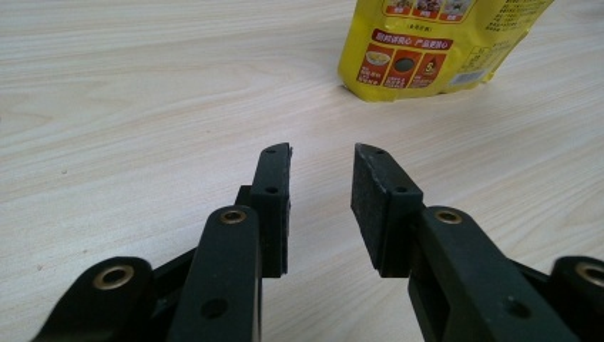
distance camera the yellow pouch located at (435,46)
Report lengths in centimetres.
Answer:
18.9 cm
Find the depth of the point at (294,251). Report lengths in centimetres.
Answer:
14.9 cm
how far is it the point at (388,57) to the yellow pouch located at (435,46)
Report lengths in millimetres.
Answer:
29 mm
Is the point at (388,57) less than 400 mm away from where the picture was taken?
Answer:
yes
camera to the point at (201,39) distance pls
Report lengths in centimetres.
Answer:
22.8 cm
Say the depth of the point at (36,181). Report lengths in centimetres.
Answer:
14.8 cm
